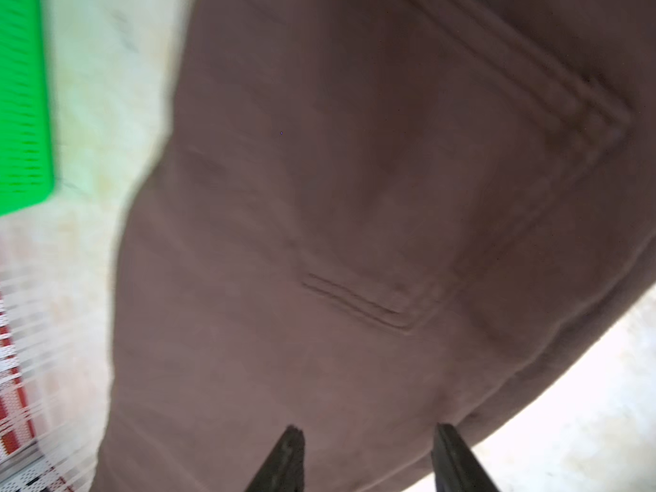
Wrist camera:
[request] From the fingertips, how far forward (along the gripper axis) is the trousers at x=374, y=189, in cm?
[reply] Along the tool axis, the trousers at x=374, y=189 sits beyond the tool tip by 7.4 cm.
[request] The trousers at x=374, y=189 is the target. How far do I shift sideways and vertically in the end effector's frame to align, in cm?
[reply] The alignment correction needed for the trousers at x=374, y=189 in the gripper's frame is 0.4 cm right and 5.7 cm up.
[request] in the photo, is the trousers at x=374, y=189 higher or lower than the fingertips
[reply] In the photo, the trousers at x=374, y=189 appears higher than the fingertips.
